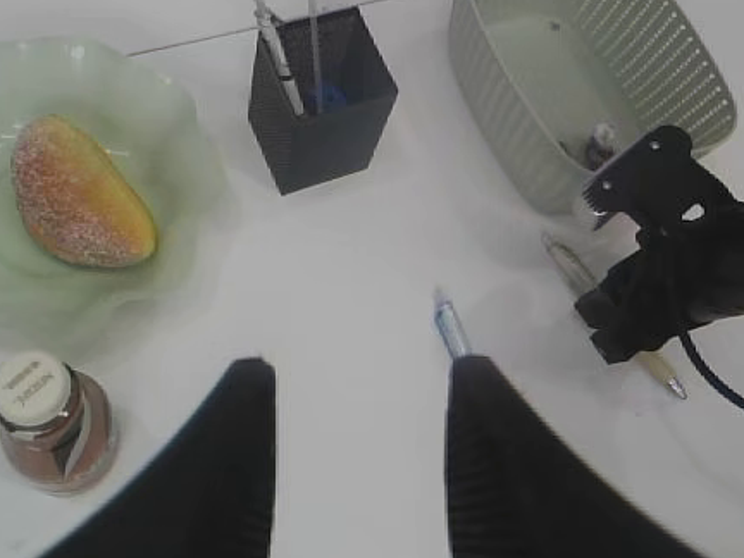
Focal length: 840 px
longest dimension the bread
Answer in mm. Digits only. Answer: 109
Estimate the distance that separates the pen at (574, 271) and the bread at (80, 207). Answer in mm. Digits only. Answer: 357
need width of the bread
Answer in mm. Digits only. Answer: 65
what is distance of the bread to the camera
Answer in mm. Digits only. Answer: 527
